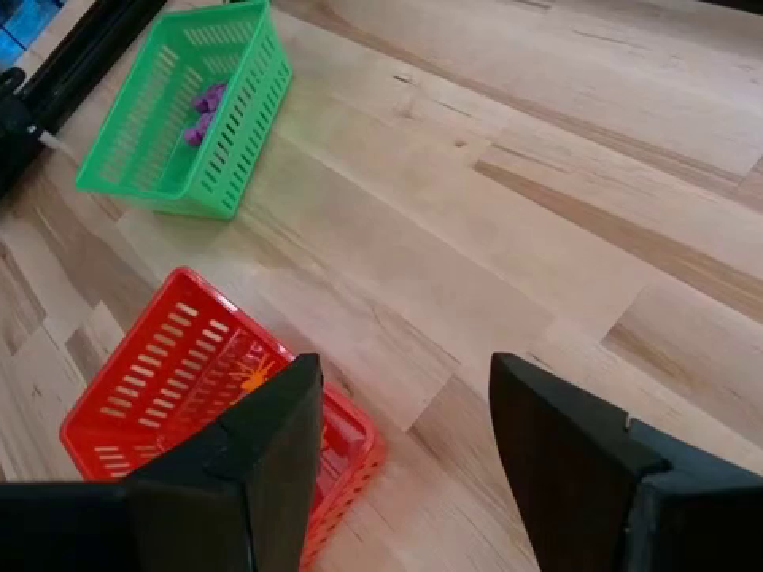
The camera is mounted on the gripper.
### Operator question: is the green basket at 212,45 to the gripper's left in this view? True or false?
true

### What distance lies between the red basket at 197,355 and the tips of the gripper? (in cm)
roughly 22.6 centimeters

### How much approach distance remains between the fingertips and the green basket at 212,45? (in cm)
roughly 32.6 centimeters

### Along the gripper frame's vertical axis, how far is the green basket at 212,45 from where the gripper points? (in cm)
up by 8.9 centimeters

